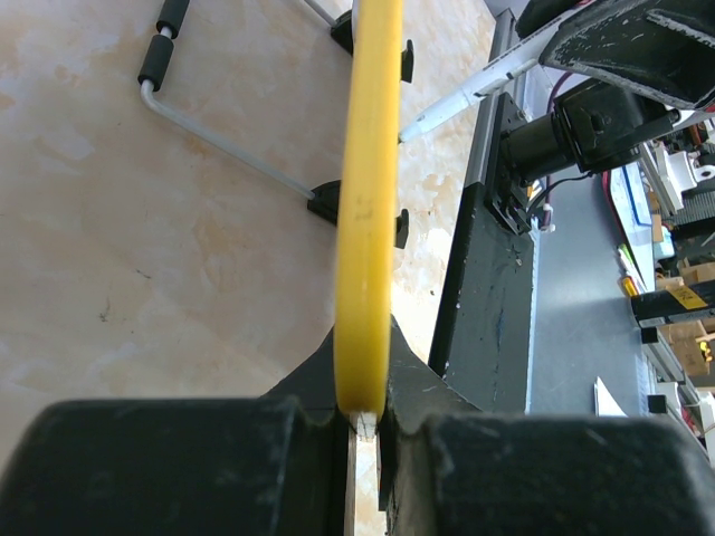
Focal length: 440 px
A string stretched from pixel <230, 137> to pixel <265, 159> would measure 23 millimetres.
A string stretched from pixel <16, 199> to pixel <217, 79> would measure 120 millimetres.
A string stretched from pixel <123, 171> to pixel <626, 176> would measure 1013 millimetres.
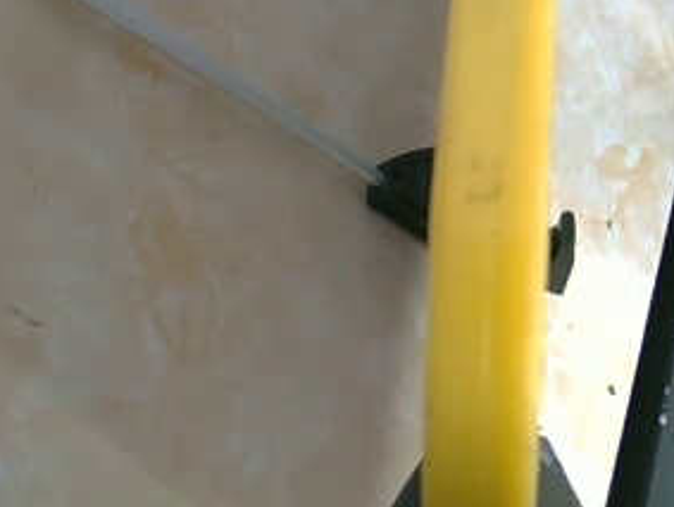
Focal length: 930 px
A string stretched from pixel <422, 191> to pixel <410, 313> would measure 35 millimetres.
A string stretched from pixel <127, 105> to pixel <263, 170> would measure 38 millimetres.
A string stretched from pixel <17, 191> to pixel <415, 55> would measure 144 millimetres.
